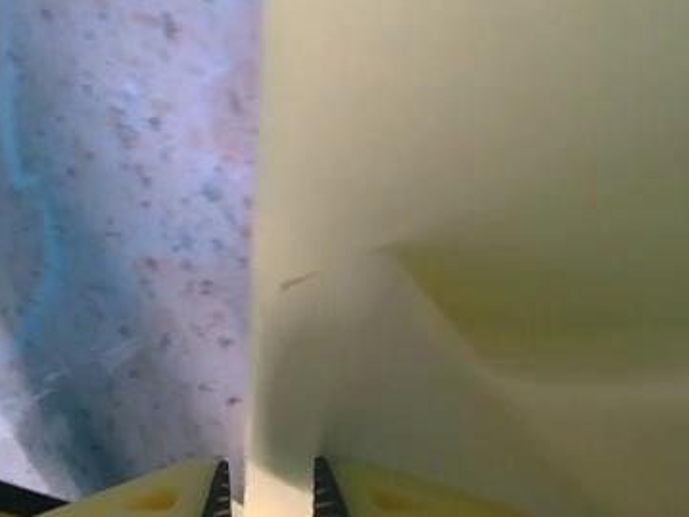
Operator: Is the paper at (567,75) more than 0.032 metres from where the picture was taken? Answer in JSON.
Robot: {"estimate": true}
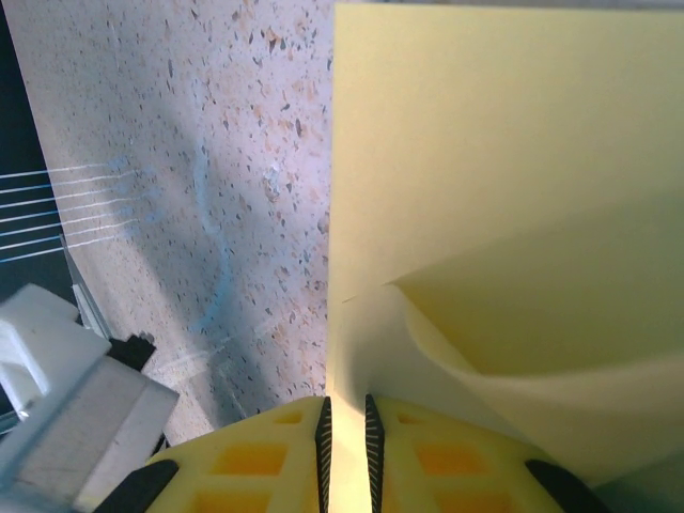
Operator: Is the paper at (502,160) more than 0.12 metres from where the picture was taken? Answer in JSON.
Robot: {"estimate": false}
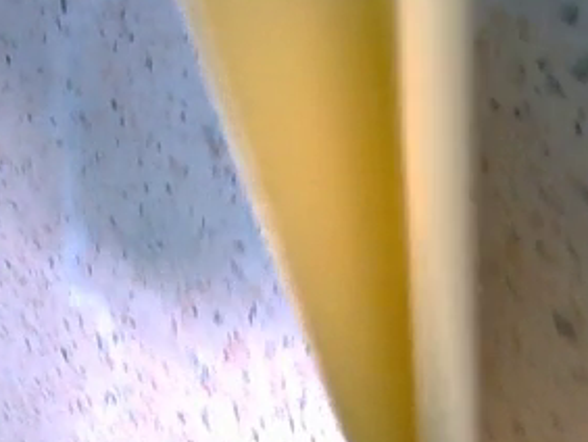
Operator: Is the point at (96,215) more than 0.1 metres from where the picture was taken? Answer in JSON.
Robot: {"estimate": true}
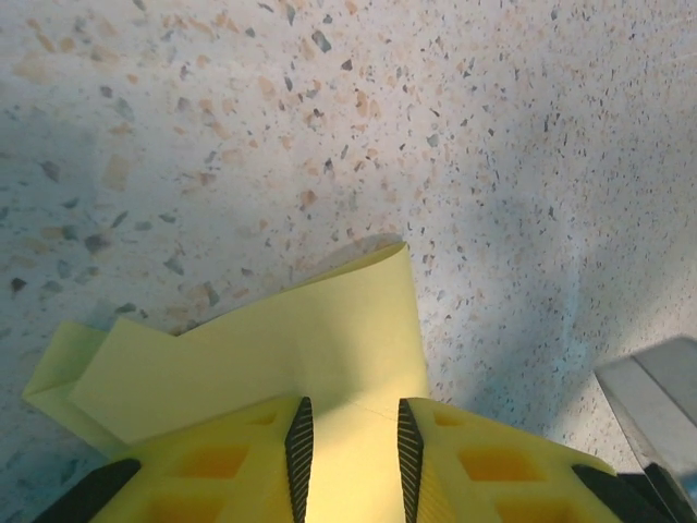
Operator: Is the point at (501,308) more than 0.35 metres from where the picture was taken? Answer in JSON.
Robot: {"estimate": false}
